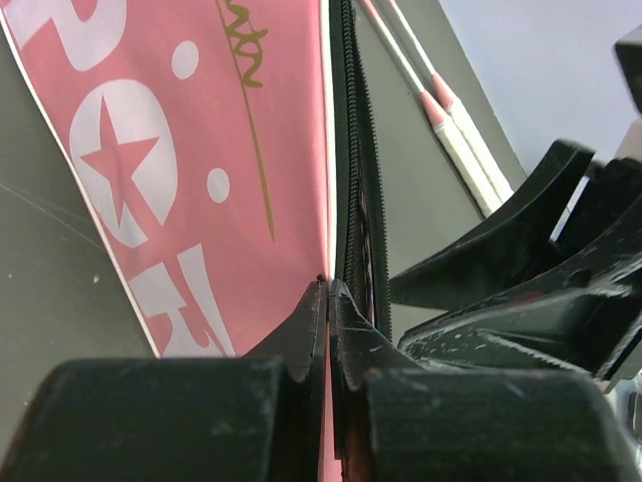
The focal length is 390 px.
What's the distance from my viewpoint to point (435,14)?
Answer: Approximately 540 mm
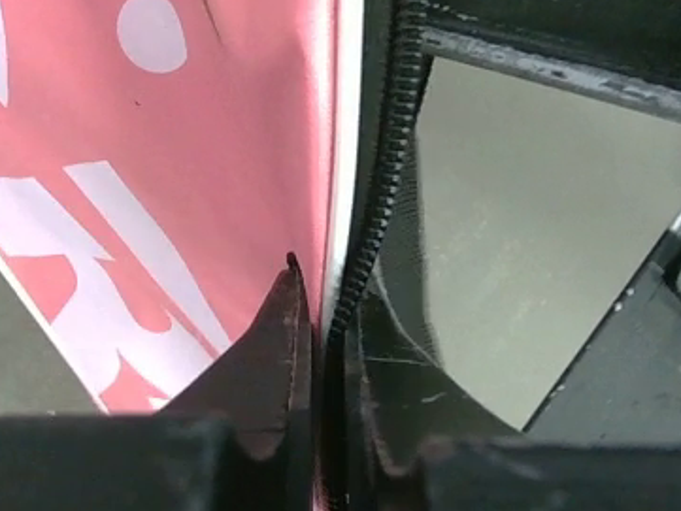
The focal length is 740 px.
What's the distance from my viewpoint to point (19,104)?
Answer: Approximately 204 mm
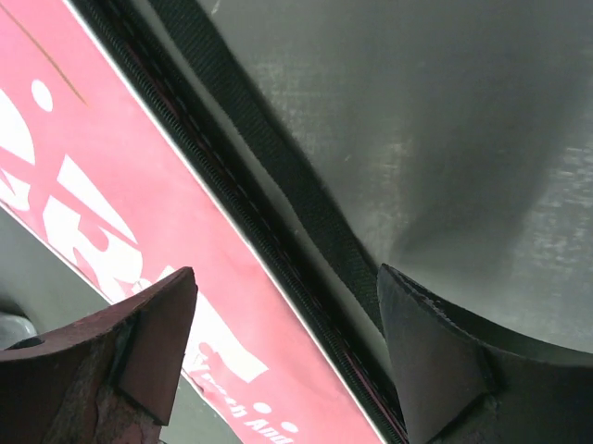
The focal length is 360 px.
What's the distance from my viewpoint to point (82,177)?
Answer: Approximately 205 mm
